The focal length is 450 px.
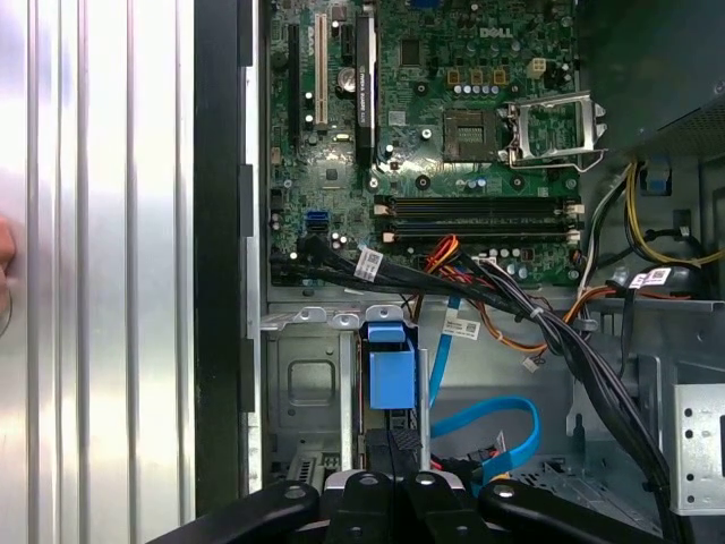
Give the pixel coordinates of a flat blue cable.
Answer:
[523, 406]

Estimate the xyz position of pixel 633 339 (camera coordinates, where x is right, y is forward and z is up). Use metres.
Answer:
(0.177, 0.288, -0.040)

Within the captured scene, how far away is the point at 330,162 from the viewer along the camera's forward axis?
1.155ft

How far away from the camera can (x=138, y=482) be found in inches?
14.19

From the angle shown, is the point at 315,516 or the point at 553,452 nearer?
the point at 315,516

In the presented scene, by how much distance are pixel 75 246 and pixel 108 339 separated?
8.0 centimetres

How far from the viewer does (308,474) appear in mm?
315

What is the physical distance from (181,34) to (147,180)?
0.13 metres

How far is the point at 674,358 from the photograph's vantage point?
0.25 meters

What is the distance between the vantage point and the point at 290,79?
0.35 metres

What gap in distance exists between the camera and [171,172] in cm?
36.7

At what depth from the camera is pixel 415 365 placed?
0.21 m

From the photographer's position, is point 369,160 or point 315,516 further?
point 369,160

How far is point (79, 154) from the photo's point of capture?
0.36 m

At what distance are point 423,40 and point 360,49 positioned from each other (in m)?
0.10

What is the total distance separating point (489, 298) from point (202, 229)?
18.7cm

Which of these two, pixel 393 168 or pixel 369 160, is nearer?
pixel 369 160

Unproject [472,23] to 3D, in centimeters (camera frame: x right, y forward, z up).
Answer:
(9.1, 35.7, 20.3)
